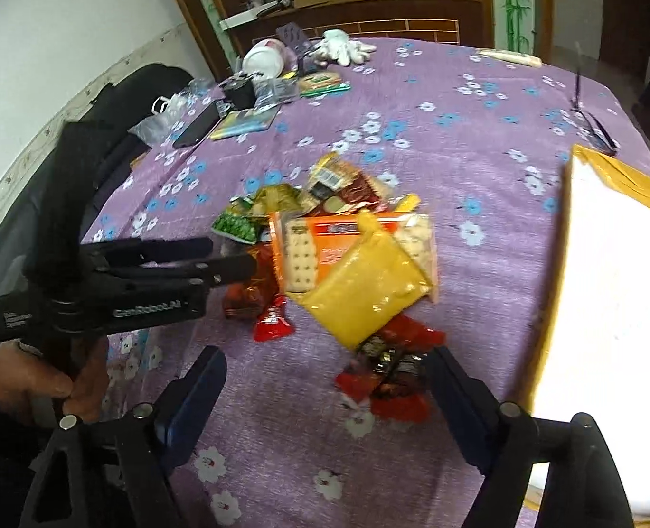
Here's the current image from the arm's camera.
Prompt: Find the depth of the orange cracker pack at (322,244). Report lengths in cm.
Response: 20.7cm

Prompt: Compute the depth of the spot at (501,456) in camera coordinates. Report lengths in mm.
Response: 50mm

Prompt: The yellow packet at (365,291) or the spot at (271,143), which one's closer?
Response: the yellow packet at (365,291)

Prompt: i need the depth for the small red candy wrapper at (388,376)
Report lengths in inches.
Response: 6.5in

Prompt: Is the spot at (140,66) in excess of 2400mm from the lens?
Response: no

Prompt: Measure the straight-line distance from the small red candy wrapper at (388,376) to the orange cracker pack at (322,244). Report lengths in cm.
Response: 10.1cm

